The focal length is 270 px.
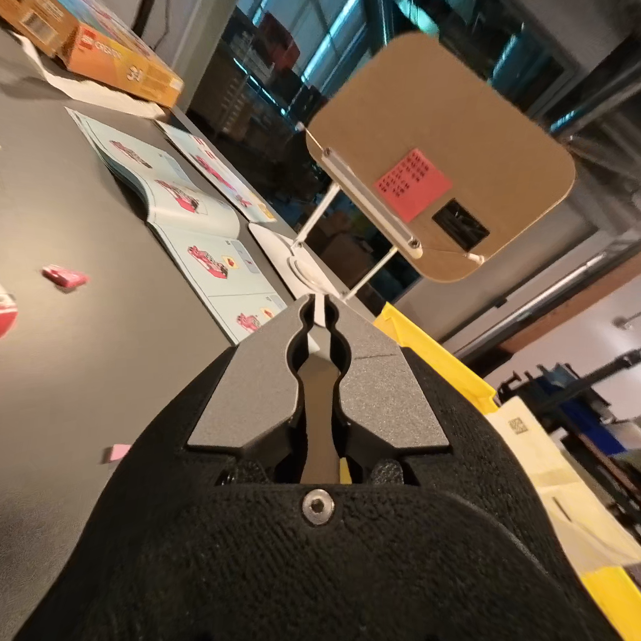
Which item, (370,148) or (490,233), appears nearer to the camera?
(490,233)

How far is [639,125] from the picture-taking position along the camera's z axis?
2.292 metres

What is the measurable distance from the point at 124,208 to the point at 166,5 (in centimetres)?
371.6

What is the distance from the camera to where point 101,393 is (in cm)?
14.9

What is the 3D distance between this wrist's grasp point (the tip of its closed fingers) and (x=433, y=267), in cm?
28.3

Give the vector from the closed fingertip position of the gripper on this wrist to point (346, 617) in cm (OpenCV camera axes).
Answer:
(0.4, 5.6, -11.5)

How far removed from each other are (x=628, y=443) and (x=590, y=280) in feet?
4.620

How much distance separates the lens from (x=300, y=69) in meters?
4.407

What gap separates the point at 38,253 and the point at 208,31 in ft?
12.626

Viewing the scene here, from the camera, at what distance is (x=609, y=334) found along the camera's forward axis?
12.524 feet

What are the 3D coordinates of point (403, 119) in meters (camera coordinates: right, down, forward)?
(0.123, -0.298, 0.398)

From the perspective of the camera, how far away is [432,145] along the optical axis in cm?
38.8

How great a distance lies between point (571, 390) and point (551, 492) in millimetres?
527

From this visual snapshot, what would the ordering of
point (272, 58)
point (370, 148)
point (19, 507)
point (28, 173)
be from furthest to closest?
point (272, 58)
point (370, 148)
point (28, 173)
point (19, 507)

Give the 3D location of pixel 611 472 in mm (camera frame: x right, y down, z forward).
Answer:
(1699, 887, 1568)

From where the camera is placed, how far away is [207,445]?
0.212 ft

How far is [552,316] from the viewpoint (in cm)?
237.8

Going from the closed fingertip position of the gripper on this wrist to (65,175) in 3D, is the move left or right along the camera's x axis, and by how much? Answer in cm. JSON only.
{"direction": "left", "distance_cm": 22.6}

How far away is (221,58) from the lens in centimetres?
294.4

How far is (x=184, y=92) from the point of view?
2937 mm

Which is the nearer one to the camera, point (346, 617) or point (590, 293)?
point (346, 617)

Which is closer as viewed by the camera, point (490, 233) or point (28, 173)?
point (28, 173)

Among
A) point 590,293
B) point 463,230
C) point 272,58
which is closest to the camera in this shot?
point 463,230

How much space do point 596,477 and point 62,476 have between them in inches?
96.16

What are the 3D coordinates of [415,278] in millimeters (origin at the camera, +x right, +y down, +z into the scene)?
(1465, -646, 4147)

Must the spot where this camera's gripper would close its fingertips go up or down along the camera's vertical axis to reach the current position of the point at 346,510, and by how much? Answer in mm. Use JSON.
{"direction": "down", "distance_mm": 49}

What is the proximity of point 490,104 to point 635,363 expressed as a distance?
0.544 meters
